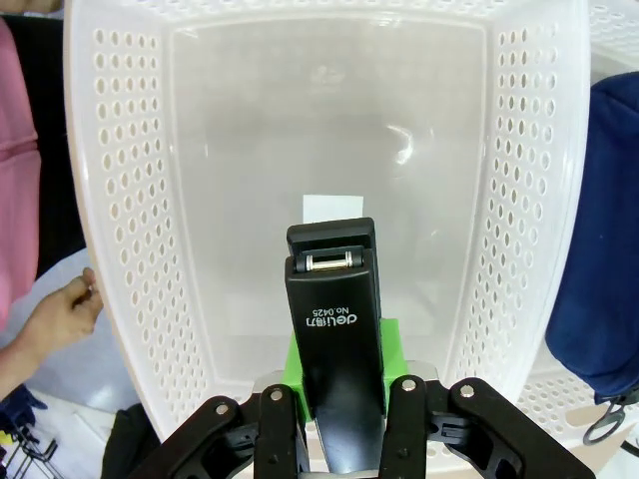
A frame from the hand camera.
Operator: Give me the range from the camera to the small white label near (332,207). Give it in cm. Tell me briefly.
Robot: The small white label near (332,207) lies at roughly 21.3 cm from the camera.
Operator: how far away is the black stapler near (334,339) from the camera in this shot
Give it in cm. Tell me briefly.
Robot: The black stapler near (334,339) lies at roughly 11.3 cm from the camera.
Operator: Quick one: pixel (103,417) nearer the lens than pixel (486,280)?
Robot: No
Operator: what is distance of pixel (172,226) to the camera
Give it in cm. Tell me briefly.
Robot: Pixel (172,226) sits 20.8 cm from the camera.
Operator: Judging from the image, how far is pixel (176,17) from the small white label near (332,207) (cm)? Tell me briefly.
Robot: Measured in 3D, the distance from pixel (176,17) to the small white label near (332,207) is 14.3 cm.
